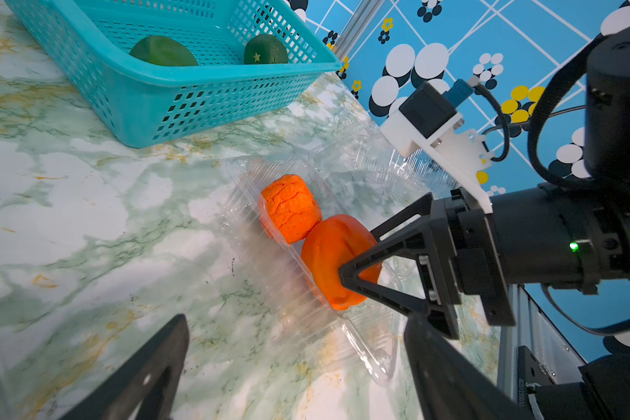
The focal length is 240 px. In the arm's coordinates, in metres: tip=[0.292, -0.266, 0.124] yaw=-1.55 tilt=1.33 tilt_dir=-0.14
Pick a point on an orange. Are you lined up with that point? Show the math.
Orange: pixel (339, 238)
Spot straight below the gripper: (201, 382)
Gap right in the image ≈ 0.084 m
Gap up in the image ≈ 0.100 m
Image right, in the arm's axes = (cos(yaw), sin(yaw)) = (cos(-1.55), sin(-1.55)) = (0.021, -1.000)
Image up, in the arm's axes = (-sin(yaw), cos(yaw)) = (1.000, 0.021)
Move = gap right · image right + gap up · image up = 0.084 · (0.021, -1.000) + 0.100 · (1.000, 0.021) = (0.102, -0.082) m
Goal = tip + move = (0.292, -0.266) + (0.102, -0.082) = (0.394, -0.348) m
Length of the move = √(0.102² + (-0.082)²) = 0.131 m
Lined up (within 0.02 m)? 0.131 ≥ 0.02, so no
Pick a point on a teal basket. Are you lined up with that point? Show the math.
Teal basket: pixel (87, 21)
Spot straight below the gripper: (201, 382)
Gap right in the image ≈ -0.136 m
Gap up in the image ≈ 0.129 m
Image right, in the arm's axes = (cos(yaw), sin(yaw)) = (cos(-1.55), sin(-1.55)) = (0.021, -1.000)
Image up, in the arm's axes = (-sin(yaw), cos(yaw)) = (1.000, 0.021)
Move = gap right · image right + gap up · image up = -0.136 · (0.021, -1.000) + 0.129 · (1.000, 0.021) = (0.126, 0.139) m
Goal = tip + move = (0.292, -0.266) + (0.126, 0.139) = (0.418, -0.127) m
Length of the move = √(0.126² + 0.139²) = 0.188 m
Lined up (within 0.02 m)? 0.188 ≥ 0.02, so no
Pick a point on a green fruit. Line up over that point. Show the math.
Green fruit: pixel (157, 50)
Spot straight below the gripper: (201, 382)
Gap right in the image ≈ -0.122 m
Gap up in the image ≈ 0.212 m
Image right, in the arm's axes = (cos(yaw), sin(yaw)) = (cos(-1.55), sin(-1.55)) = (0.021, -1.000)
Image up, in the arm's axes = (-sin(yaw), cos(yaw)) = (1.000, 0.021)
Move = gap right · image right + gap up · image up = -0.122 · (0.021, -1.000) + 0.212 · (1.000, 0.021) = (0.209, 0.126) m
Goal = tip + move = (0.292, -0.266) + (0.209, 0.126) = (0.501, -0.140) m
Length of the move = √(0.209² + 0.126²) = 0.244 m
Lined up to begin with (within 0.02 m)? 0.244 ≥ 0.02, so no
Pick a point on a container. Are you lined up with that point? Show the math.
Container: pixel (361, 329)
Spot straight below the gripper: (201, 382)
Gap right in the image ≈ 0.155 m
Gap up in the image ≈ 0.055 m
Image right, in the arm's axes = (cos(yaw), sin(yaw)) = (cos(-1.55), sin(-1.55)) = (0.021, -1.000)
Image up, in the arm's axes = (-sin(yaw), cos(yaw)) = (1.000, 0.021)
Move = gap right · image right + gap up · image up = 0.155 · (0.021, -1.000) + 0.055 · (1.000, 0.021) = (0.058, -0.154) m
Goal = tip + move = (0.292, -0.266) + (0.058, -0.154) = (0.350, -0.420) m
Length of the move = √(0.058² + (-0.154)²) = 0.165 m
Lined up (within 0.02 m)? 0.165 ≥ 0.02, so no
